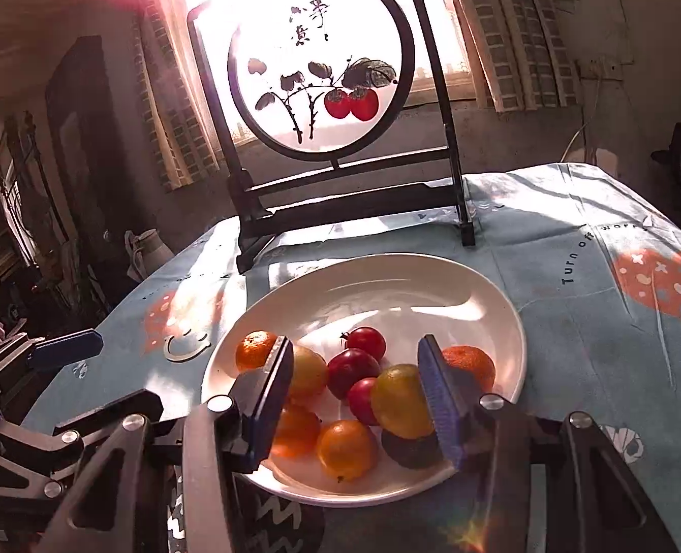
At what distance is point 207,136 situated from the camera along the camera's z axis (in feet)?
3.476

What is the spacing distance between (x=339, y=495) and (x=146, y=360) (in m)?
0.314

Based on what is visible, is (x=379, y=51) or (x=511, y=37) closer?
(x=379, y=51)

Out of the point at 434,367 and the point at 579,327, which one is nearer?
the point at 434,367

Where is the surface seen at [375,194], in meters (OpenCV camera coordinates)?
(0.052, -0.121, 0.449)

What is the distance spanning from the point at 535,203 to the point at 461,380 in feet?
1.355

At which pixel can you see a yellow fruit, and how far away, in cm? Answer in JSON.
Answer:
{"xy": [403, 400], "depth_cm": 14.5}

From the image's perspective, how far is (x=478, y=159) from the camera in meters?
0.895

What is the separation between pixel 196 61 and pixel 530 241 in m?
0.551

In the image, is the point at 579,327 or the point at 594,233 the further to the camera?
the point at 594,233

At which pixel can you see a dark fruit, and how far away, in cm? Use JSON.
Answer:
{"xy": [410, 449], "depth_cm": 15.2}

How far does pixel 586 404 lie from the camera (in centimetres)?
14.1

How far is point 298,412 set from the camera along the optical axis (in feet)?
0.598

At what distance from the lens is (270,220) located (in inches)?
20.26

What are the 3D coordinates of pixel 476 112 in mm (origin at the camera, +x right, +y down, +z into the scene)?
(425, -517, 822)

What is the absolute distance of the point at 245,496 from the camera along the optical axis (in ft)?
0.560

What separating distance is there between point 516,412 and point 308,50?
456mm

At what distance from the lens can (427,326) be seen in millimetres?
265

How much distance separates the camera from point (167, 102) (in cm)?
96.4
